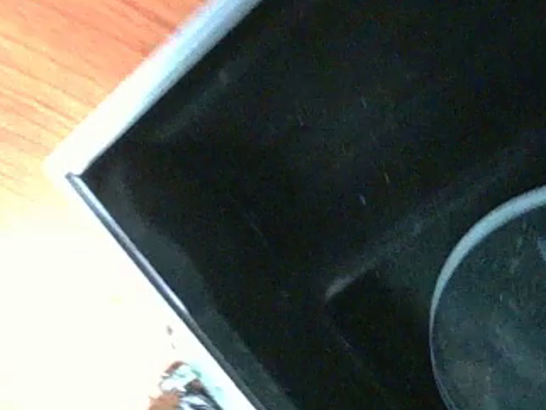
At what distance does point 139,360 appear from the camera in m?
0.17

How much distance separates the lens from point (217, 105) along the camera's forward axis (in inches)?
5.54

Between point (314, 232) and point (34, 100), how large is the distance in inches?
2.91

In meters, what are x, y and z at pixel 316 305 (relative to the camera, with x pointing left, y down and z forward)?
(-0.009, 0.022, 0.143)

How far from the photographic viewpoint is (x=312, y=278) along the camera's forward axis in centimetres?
14.3

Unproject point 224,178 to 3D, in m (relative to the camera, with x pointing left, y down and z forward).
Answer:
(0.011, -0.006, 0.144)

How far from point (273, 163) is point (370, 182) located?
20mm

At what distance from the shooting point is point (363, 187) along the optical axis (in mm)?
137

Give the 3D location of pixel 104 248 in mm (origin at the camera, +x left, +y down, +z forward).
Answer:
(41, 11, 160)

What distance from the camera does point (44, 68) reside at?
0.15 metres

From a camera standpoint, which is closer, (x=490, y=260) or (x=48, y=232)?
(x=490, y=260)

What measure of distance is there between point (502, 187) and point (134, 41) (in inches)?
3.32

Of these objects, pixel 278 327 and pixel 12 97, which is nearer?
pixel 278 327

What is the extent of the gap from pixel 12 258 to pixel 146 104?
0.07 meters

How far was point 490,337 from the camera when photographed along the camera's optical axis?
13.5 centimetres

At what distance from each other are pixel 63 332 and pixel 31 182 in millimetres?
40

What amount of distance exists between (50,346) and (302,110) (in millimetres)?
91

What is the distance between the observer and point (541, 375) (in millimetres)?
134

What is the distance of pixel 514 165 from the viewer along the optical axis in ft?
0.43

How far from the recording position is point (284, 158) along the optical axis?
14.0 centimetres

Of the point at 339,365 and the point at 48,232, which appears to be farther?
the point at 48,232
